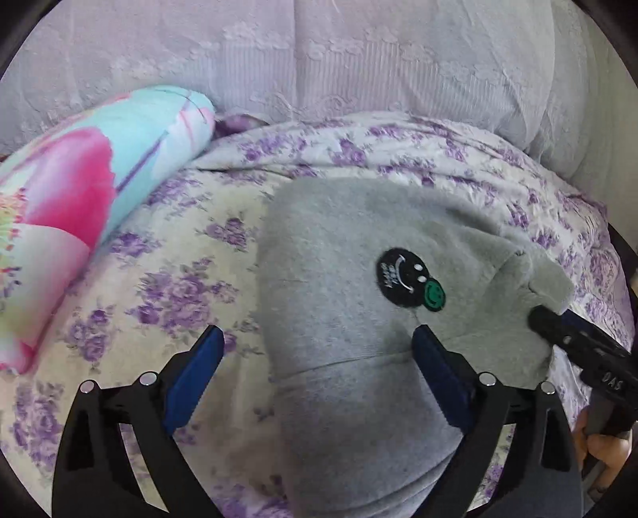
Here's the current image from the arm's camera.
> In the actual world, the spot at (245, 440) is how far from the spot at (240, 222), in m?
0.198
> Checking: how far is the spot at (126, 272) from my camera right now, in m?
0.163
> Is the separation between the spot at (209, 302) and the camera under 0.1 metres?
nope
